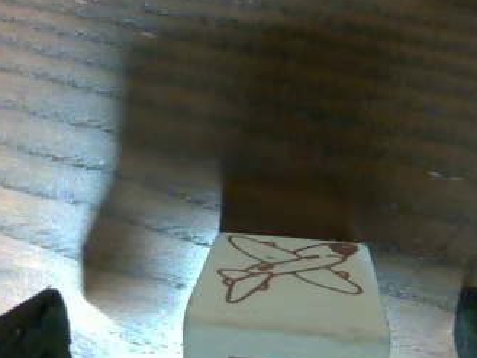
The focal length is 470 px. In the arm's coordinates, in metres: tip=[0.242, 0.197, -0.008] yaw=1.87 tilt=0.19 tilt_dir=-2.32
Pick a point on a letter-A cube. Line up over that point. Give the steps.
Letter-A cube: at (284, 319)
Spot straight below the gripper: (255, 332)
Error right in the picture ~ 0.006 m
Error up in the picture ~ 0.017 m
Picture right, in the arm's axes = (cos(yaw), sin(yaw)) = (cos(1.87), sin(1.87)) = (-0.295, 0.956)
Picture up, in the arm's axes = (-sin(yaw), cos(yaw)) = (-0.956, -0.295)
Move = error right * picture right + error up * picture up = 0.006 * (-0.295, 0.956) + 0.017 * (-0.956, -0.295) = (-0.018, 0.001) m
Goal = tip + move = (0.242, 0.197) + (-0.018, 0.001) = (0.224, 0.198) m
Length of the move = sqrt((-0.018)**2 + 0.001**2) = 0.018 m
Lined up before the move (within 0.02 m)? 0.018 < 0.02, so yes
